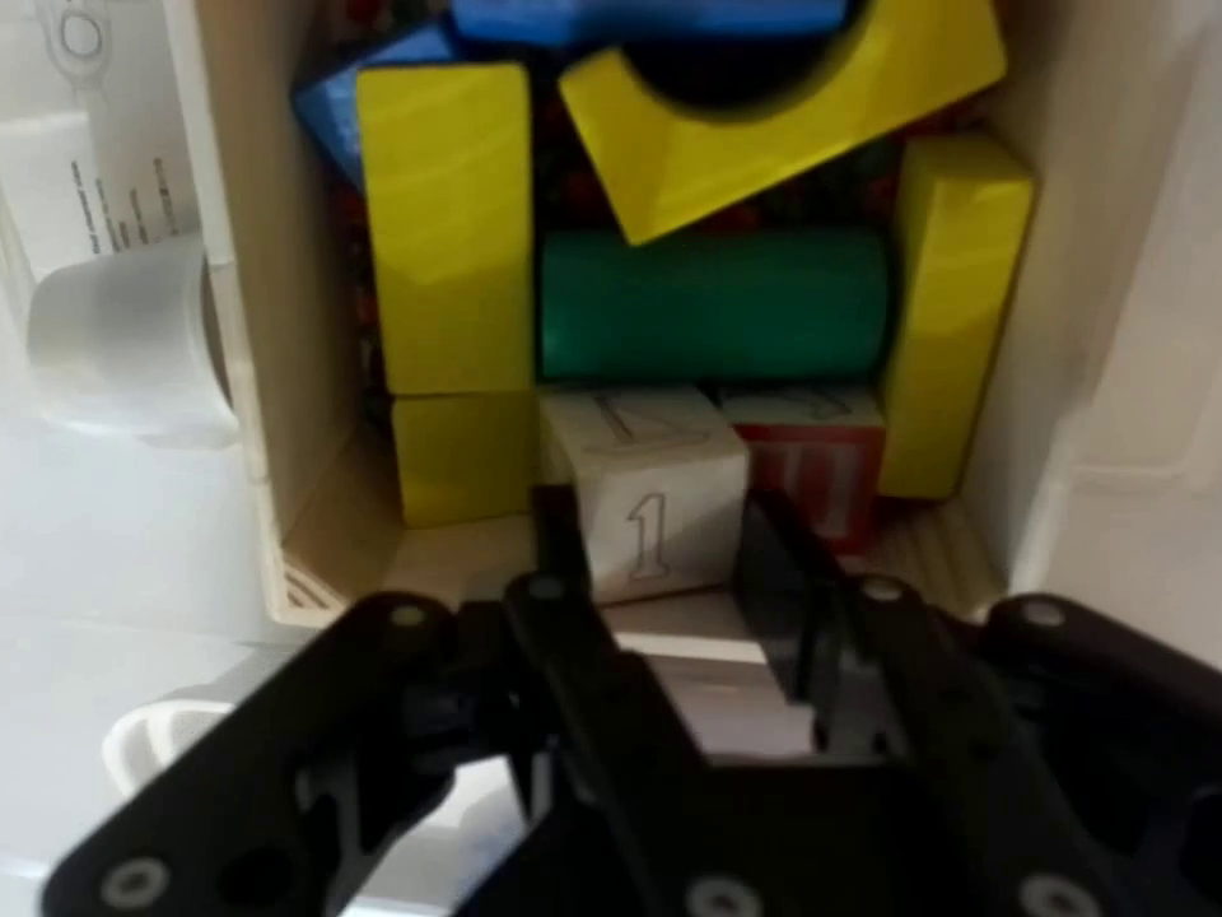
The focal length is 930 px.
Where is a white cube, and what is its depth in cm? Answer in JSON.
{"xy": [663, 510], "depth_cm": 16.3}
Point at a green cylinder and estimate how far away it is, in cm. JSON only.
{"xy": [714, 306], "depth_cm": 16.7}
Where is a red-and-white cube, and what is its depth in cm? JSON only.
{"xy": [822, 473], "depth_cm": 16.9}
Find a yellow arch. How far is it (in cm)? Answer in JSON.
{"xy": [797, 133], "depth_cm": 15.0}
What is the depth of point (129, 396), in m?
0.186
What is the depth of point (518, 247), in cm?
17.2
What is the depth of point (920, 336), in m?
0.160
